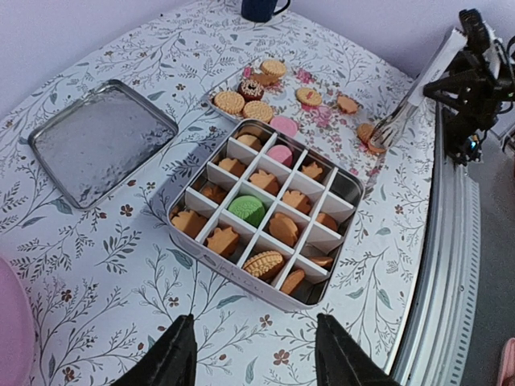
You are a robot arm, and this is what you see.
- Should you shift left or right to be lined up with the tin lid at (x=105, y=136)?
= left
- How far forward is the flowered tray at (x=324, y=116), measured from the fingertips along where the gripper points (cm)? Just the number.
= 40.7
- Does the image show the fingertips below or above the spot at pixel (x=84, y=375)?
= Above.
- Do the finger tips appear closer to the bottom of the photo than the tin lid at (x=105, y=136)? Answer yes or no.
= Yes.
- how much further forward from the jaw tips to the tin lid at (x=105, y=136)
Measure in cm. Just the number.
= 28.8
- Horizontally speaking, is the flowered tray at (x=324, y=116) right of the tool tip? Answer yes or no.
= Yes.
